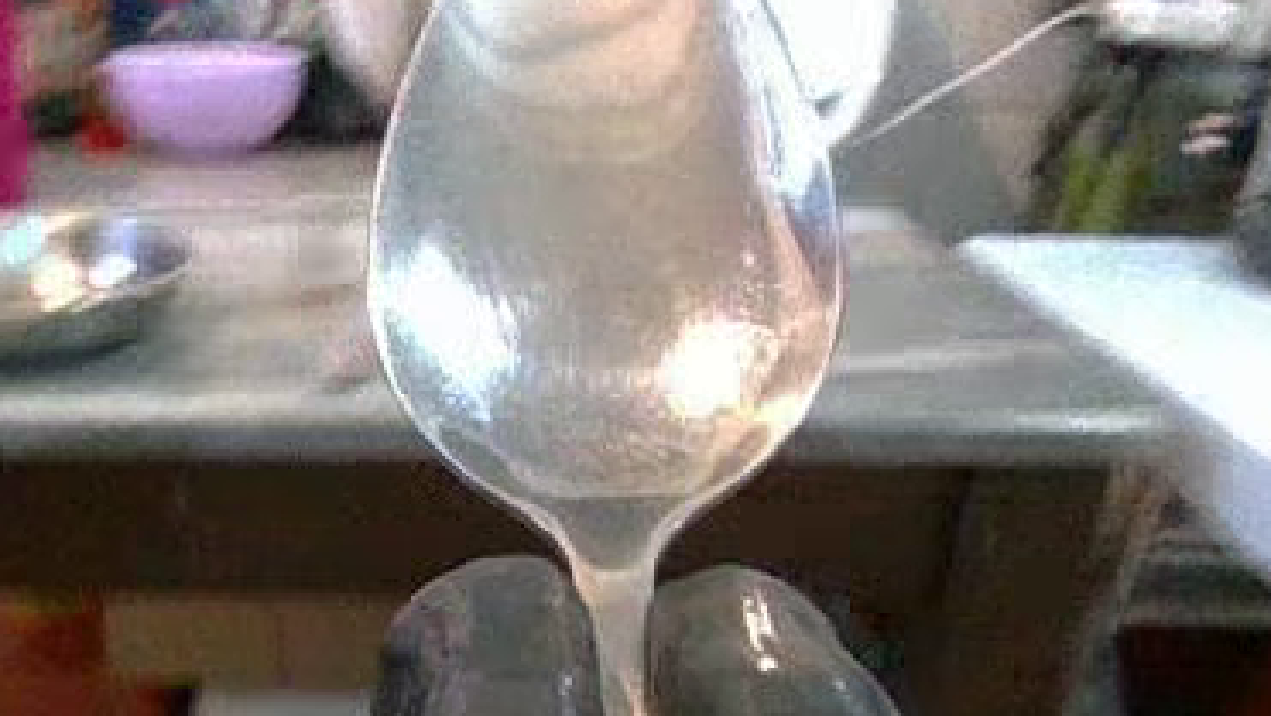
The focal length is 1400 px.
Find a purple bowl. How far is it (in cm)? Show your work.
Location: (203, 97)
Edge pixels: (107, 99), (296, 99)
Span in pixels = 296 − 107 = 189 px
Actual span ≈ 12.7 cm
Distance from the camera = focal length × actual span ÷ span in pixels = 1400 × 12.7 ÷ 189 = 94.1 cm
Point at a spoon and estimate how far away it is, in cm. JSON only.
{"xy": [608, 282], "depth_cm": 12.0}
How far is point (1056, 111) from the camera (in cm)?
109.0
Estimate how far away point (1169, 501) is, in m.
0.59
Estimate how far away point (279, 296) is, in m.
0.65
